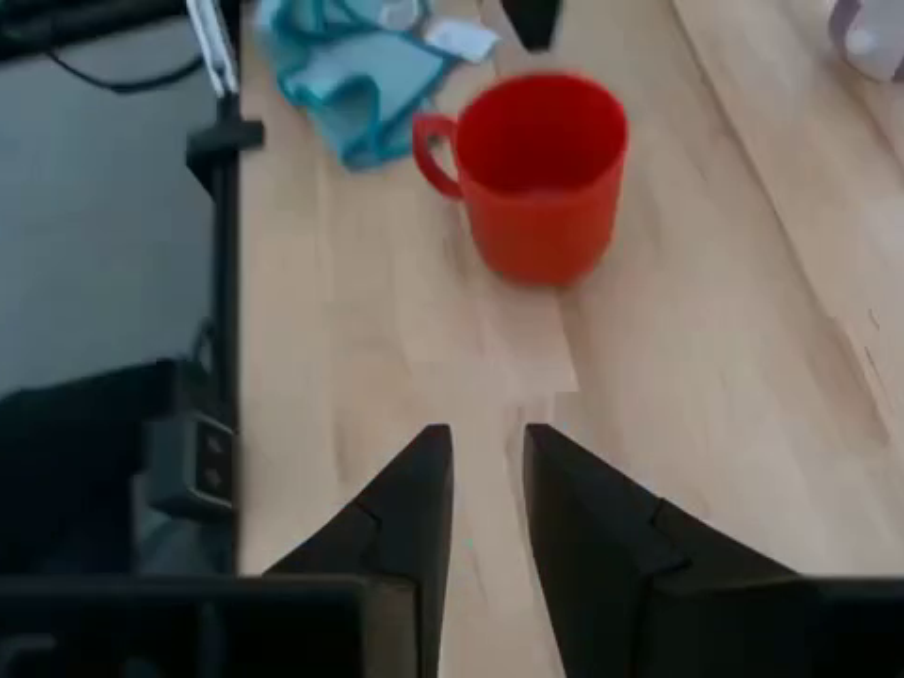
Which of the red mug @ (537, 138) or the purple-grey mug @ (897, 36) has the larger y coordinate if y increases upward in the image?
the purple-grey mug
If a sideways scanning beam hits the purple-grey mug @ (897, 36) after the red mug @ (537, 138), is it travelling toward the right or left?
right
